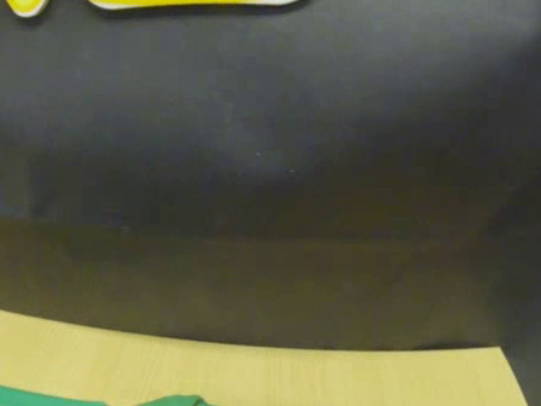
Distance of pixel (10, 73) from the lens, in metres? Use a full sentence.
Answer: Pixel (10, 73) sits 0.217 m from the camera.
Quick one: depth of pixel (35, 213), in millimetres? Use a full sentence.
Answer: From the viewpoint of this photo, pixel (35, 213) is 265 mm away.
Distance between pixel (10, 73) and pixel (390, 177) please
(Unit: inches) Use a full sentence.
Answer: The actual distance between pixel (10, 73) and pixel (390, 177) is close to 10.9 in.
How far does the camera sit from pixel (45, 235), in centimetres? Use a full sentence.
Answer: Pixel (45, 235) appears at a camera distance of 27.7 cm.
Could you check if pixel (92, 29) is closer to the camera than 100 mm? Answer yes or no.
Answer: no
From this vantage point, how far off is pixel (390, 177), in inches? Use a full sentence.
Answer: The estimated depth of pixel (390, 177) from the camera is 9.8 in.
